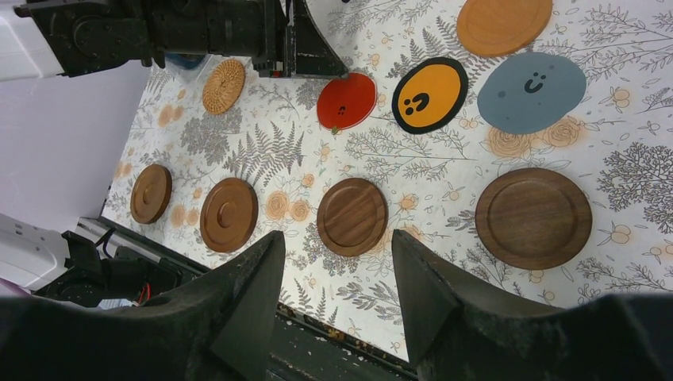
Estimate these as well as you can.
Q: Does a leftward nudge carry the ringed mid-brown coaster at <533, 209> toward the centre or away from the centre of the image?
A: toward the centre
Q: For someone looking through this camera's viewfinder, is the dark wooden coaster at <230, 204> on their right or left?
A: left
